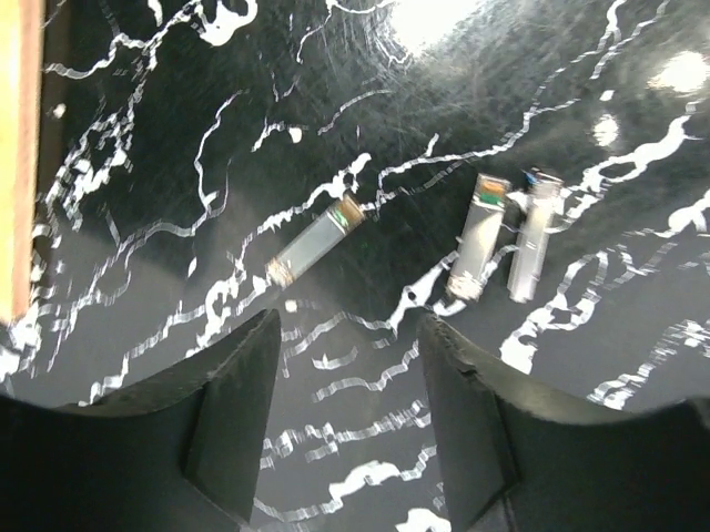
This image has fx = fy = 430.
A straight line from the surface at column 458, row 362 to the surface at column 91, row 233 would be 0.229 metres long.
The distance between the lens and the surface at column 458, row 362 is 0.099 metres.
In camera coordinates, the surface at column 307, row 89 has a depth of 0.194 metres.
The surface at column 426, row 430 sits 0.251 metres from the camera.
The surface at column 671, row 337 has a depth from the camera of 0.206 metres.
Looking through the camera, the surface at column 640, row 408 is about 0.222 metres away.
By my estimate, the surface at column 83, row 150 is 0.224 metres from the camera.
In this image, the depth of the surface at column 91, row 233 is roughly 0.243 metres.
